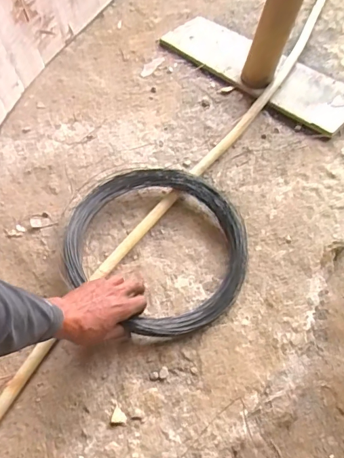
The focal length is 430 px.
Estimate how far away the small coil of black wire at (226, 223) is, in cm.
73.1
